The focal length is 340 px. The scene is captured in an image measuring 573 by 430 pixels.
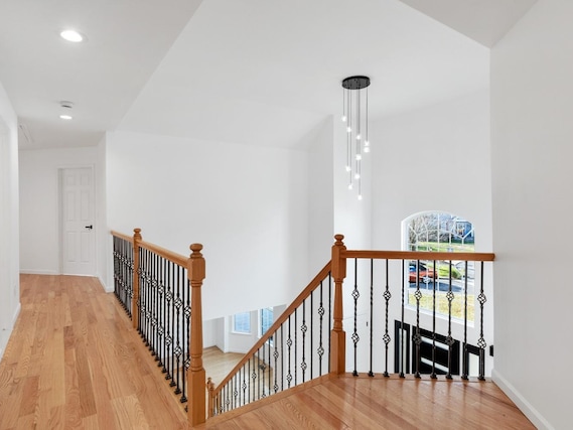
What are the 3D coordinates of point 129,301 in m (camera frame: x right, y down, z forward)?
(-1.84, 1.01, 3.91)

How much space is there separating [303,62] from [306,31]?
24.8 inches

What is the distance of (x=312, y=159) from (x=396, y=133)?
5.13ft

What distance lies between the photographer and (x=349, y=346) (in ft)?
19.3

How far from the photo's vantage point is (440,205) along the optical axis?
5.21 meters

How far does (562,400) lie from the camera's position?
1758 millimetres

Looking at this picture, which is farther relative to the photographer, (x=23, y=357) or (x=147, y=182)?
(x=147, y=182)

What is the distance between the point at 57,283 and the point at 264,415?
488 cm

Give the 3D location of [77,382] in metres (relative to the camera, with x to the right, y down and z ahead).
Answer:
(-1.48, 1.18, 2.36)

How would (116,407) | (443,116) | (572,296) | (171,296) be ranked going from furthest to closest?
(443,116) → (171,296) → (116,407) → (572,296)

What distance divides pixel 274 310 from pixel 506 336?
543cm

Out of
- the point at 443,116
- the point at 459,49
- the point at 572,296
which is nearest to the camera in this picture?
the point at 572,296

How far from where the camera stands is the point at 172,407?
210cm

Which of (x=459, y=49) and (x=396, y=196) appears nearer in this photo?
(x=459, y=49)

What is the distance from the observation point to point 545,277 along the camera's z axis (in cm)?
189

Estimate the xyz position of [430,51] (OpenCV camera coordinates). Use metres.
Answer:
(1.46, -1.67, 3.53)

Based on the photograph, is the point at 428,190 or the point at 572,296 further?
the point at 428,190

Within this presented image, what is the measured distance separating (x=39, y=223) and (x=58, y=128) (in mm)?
2479

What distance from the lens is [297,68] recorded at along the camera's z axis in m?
3.85

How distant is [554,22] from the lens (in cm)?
180

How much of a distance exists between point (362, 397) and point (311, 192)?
460 centimetres

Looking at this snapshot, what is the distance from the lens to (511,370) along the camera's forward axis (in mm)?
2258

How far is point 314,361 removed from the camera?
6.26 meters
